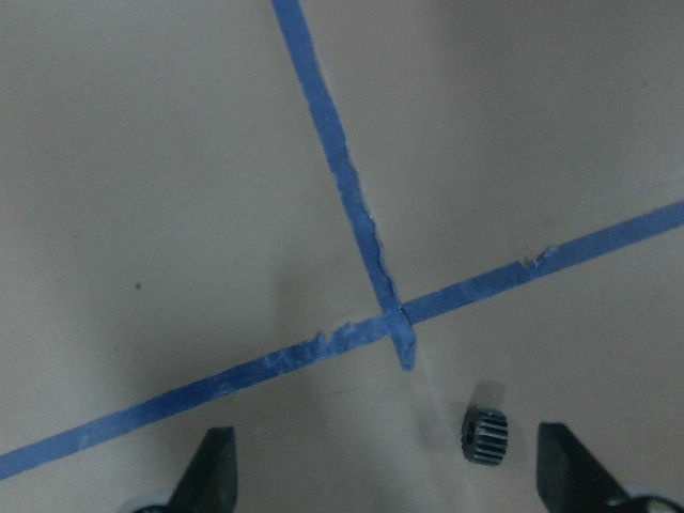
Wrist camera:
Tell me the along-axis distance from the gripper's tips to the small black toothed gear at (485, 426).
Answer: 0.040 m.
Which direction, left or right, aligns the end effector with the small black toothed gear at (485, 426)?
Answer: Right.
